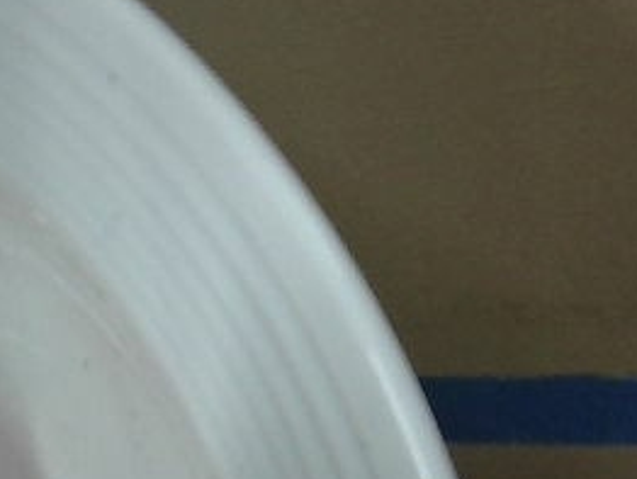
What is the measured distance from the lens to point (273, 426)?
0.398 feet

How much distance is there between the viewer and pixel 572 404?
0.154 m

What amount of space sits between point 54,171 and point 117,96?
0.014 metres

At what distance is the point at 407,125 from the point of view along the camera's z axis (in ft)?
0.519

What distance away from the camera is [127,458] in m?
0.164

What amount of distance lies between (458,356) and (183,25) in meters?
0.063

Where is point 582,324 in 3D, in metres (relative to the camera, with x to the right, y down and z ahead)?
(0.035, 0.011, 0.153)

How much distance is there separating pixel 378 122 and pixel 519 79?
0.065ft

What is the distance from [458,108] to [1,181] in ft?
0.204

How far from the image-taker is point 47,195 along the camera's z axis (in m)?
0.137

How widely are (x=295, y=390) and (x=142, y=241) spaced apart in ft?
0.084

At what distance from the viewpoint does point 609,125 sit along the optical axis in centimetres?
15.0

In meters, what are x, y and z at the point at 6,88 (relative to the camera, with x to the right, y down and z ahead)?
(-0.039, -0.019, 0.137)

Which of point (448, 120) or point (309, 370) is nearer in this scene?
point (309, 370)

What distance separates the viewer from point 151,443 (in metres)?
0.161

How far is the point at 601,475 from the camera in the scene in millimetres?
154

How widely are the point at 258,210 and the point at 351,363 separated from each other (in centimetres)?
1.9

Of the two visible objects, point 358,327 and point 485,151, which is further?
point 485,151

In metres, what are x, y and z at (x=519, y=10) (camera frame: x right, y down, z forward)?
(0.026, -0.030, 0.153)

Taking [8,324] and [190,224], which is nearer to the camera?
[190,224]

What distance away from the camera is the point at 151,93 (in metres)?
0.127
